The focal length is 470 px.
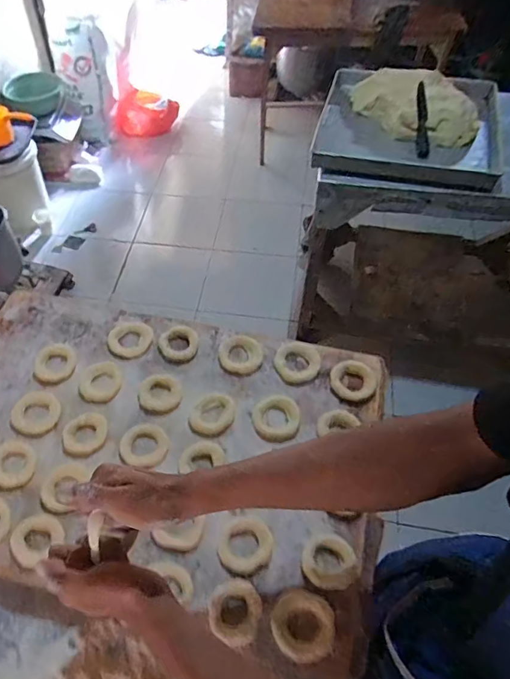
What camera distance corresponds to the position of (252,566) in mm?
509

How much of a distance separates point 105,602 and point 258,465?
7.18 inches

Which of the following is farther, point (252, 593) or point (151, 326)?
point (151, 326)

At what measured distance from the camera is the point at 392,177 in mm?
1385

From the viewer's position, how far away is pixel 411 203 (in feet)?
4.770

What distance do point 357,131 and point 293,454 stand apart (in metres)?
1.399

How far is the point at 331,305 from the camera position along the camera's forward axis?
1836mm

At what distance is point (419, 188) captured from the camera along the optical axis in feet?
4.653

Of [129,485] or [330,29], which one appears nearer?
[129,485]

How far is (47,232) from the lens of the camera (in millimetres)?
2261

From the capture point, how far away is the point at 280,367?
2.245ft

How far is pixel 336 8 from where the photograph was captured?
2420 millimetres

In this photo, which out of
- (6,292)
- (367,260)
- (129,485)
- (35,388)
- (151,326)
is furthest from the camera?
(367,260)

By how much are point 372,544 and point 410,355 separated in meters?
1.447

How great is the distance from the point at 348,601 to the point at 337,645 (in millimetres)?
45

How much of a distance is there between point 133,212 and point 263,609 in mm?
2356

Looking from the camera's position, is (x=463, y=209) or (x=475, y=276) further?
(x=475, y=276)

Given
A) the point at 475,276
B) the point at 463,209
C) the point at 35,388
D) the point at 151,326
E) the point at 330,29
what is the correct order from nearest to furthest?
the point at 35,388 → the point at 151,326 → the point at 463,209 → the point at 475,276 → the point at 330,29

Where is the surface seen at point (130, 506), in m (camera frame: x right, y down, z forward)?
(-0.105, 0.140, 0.369)

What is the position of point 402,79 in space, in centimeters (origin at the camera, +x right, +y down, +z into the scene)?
(43.8, -79.1, 163.4)

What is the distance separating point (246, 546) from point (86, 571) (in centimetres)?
20.5

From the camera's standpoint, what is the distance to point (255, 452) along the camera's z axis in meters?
0.603

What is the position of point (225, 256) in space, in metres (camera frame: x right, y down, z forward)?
(-0.156, -0.373, 2.249)
